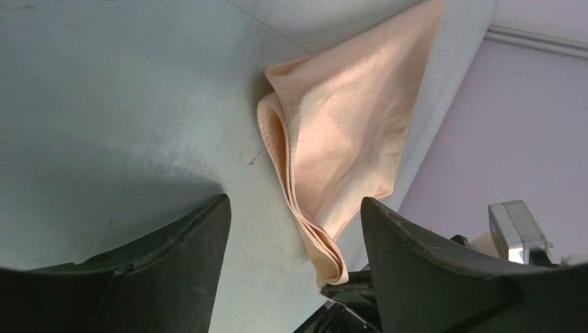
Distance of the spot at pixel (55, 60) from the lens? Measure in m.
Estimated at 0.072 m.
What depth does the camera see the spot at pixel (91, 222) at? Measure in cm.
Roughly 9.7 cm.
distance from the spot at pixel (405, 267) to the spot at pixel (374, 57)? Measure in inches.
The distance is about 6.0 in.
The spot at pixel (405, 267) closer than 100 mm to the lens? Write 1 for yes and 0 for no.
1
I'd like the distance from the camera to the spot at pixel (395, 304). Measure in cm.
Roughly 9.4 cm.
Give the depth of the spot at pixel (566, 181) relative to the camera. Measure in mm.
Around 709 mm.
